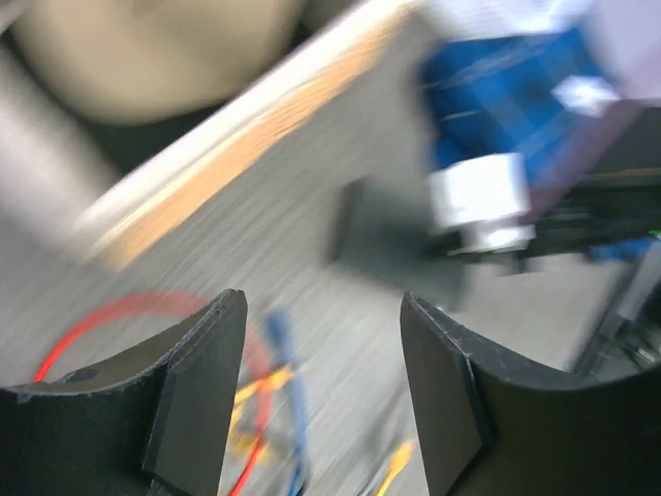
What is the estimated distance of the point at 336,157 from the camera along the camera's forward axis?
456mm

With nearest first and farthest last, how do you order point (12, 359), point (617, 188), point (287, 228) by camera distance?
point (617, 188)
point (12, 359)
point (287, 228)

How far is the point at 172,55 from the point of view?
1.064ft

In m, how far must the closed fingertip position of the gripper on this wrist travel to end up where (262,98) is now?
0.148

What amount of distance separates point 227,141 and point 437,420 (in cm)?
19.5

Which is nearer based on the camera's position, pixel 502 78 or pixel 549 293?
pixel 502 78

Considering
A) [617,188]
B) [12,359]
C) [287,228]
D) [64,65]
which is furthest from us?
[287,228]

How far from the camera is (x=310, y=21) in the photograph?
36.6 centimetres

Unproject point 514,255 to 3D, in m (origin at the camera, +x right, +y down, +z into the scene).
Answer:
(0.149, 0.004, 0.328)

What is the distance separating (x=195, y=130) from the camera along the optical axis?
0.228 metres

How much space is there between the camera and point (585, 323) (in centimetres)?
54.6

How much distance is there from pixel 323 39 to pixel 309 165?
0.190m

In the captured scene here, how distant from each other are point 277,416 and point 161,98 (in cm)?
30.1

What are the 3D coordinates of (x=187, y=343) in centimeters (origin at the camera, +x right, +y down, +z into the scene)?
(-3.3, 2.2, 9.4)

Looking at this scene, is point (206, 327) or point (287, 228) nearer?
point (206, 327)

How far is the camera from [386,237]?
439 mm

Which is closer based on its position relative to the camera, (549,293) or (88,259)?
(88,259)

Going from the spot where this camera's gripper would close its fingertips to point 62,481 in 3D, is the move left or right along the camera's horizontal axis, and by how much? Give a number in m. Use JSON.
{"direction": "left", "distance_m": 0.031}

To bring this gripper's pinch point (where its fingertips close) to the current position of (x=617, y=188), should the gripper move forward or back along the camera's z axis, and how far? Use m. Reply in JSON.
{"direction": "forward", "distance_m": 0.086}

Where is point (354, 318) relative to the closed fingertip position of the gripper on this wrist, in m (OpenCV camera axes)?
(0.028, 0.054, 0.283)

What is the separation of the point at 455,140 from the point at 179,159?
1.180 ft

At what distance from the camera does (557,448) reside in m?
0.054

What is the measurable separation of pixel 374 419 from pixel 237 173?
0.945 ft

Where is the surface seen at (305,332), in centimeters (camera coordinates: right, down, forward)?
(-2.7, 8.3, 41.1)

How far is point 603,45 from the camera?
2.152 ft

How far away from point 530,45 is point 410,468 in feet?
1.734

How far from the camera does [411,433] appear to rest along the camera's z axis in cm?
43.3
